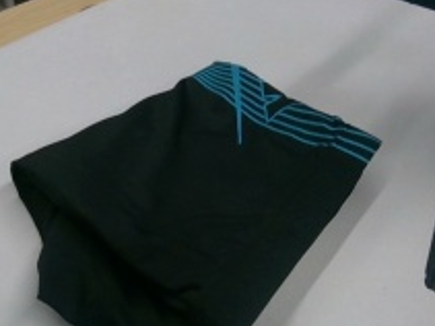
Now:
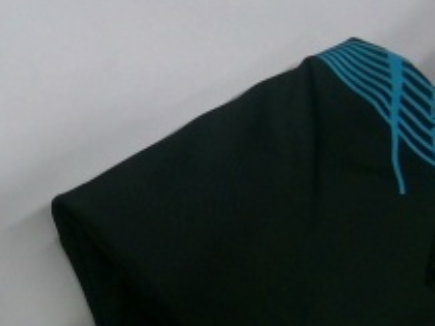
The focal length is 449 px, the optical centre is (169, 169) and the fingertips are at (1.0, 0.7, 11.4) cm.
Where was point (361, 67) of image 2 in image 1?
[216, 76]
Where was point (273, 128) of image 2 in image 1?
[151, 118]
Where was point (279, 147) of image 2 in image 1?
[153, 126]
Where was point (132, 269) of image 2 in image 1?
[53, 187]
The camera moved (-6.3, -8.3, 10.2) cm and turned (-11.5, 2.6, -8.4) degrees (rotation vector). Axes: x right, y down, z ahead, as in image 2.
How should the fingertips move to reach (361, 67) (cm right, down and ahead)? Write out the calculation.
Match in image 1: (216, 76)
Lens distortion: small
With the camera's turn undone = (216, 76) rotated by (11.5, -2.6, 8.4) degrees = (219, -15)
Disparity in x = 219 - 361 = -142 px
Pixels from centre = 219 - 169 = 50 px
Depth = (focal length * move right - pixels from centre * move ahead) / disparity = (449 * (-6.3) - 50 * 10.2) / (-142) = (-2828.7 - 510) / (-142) = -3338.7 / (-142) = 23.5 cm
Right of the camera = (x - centre x) * depth / focal length = (361 - 169) * 23.5 / 449 = 10.0 cm
Down from the camera = (y - centre y) * depth / focal length = (67 - 169) * 23.5 / 449 = -5.3 cm
From the fingertips = (right, down, depth) - fingertips = (10.0, -5.3, 23.5) - (1.0, 0.7, 11.4) = (9.0, -6.0, 12.1) cm
Between the fingers? no
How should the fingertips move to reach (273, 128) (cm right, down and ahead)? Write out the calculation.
Match in image 1: (151, 118)
Lens distortion: small
With the camera's turn undone = (151, 118) rotated by (11.5, -2.6, 8.4) degrees = (144, 20)
Disparity in x = 144 - 273 = -129 px
Pixels from centre = 144 - 169 = -25 px
Depth = (focal length * move right - pixels from centre * move ahead) / disparity = (449 * (-6.3) - (-25) * 10.2) / (-129) = (-2828.7 - (-255)) / (-129) = -2573.7 / (-129) = 20.0 cm
Right of the camera = (x - centre x) * depth / focal length = (273 - 169) * 20.0 / 449 = 4.6 cm
Down from the camera = (y - centre y) * depth / focal length = (128 - 169) * 20.0 / 449 = -1.8 cm
From the fingertips = (right, down, depth) - fingertips = (4.6, -1.8, 20.0) - (1.0, 0.7, 11.4) = (3.6, -2.5, 8.6) cm
Between the fingers? no
